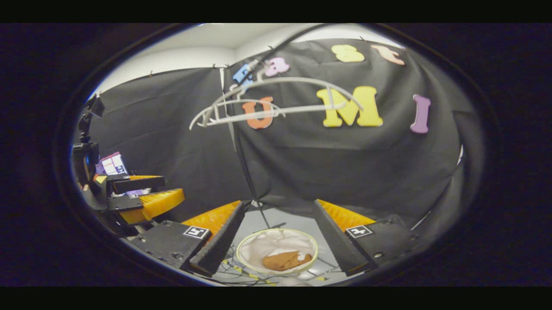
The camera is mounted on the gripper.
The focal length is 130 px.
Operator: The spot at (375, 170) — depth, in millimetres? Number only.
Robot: 624
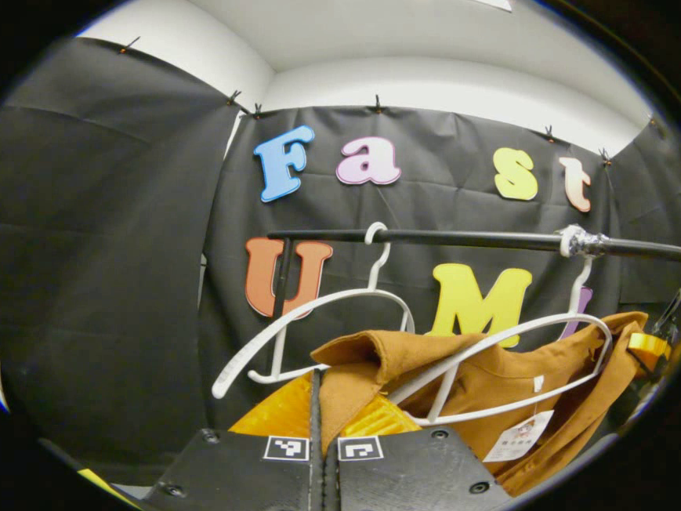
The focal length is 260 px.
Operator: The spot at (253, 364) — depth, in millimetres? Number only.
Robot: 799
